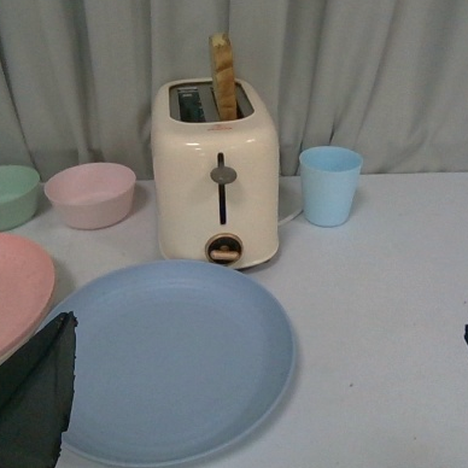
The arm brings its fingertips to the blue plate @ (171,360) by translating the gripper 46 millimeters left, 261 millimeters down and 225 millimeters forward.
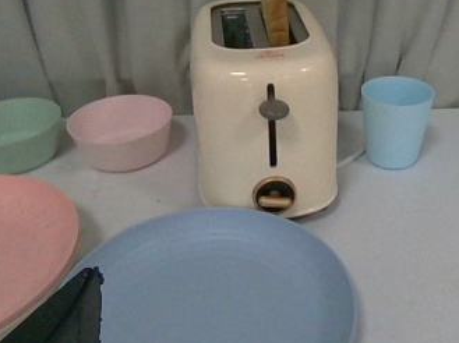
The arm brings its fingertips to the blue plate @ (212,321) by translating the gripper 47 millimeters left, 261 millimeters down and 226 millimeters forward.
